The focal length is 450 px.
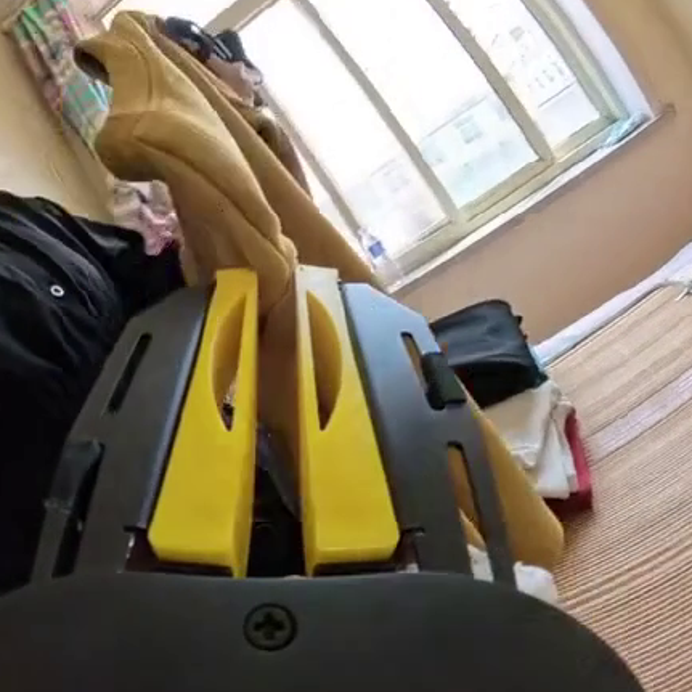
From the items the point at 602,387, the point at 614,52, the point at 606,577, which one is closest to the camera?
the point at 606,577

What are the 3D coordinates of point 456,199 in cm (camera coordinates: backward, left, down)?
(-179.8, -47.6, -59.1)

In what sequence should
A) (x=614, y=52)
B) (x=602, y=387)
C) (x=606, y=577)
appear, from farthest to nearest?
(x=614, y=52) > (x=602, y=387) > (x=606, y=577)

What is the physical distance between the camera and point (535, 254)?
5.319ft

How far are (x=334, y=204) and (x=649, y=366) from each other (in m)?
1.347

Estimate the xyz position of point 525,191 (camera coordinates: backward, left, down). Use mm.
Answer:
(-1685, -741, -589)

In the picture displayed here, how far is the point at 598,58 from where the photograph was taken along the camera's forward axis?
1.506m

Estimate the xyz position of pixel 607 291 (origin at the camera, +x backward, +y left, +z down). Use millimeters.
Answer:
(-1595, -1013, -176)

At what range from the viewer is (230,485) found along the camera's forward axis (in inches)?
2.73

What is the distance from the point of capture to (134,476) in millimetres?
67

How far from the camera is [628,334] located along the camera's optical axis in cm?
106.7

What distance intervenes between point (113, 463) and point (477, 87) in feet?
6.623

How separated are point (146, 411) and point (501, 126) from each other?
198.4cm

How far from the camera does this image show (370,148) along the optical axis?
1.775 m

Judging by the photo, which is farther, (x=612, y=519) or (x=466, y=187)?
(x=466, y=187)

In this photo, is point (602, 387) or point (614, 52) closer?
point (602, 387)

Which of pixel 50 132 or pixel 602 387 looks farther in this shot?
pixel 50 132

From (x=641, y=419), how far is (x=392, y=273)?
1192 millimetres

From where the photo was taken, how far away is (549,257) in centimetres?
161.3

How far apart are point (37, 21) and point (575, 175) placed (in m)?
2.567

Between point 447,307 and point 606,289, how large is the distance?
0.628m

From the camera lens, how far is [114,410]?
0.077 meters

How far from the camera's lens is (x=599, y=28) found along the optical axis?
136.1 centimetres
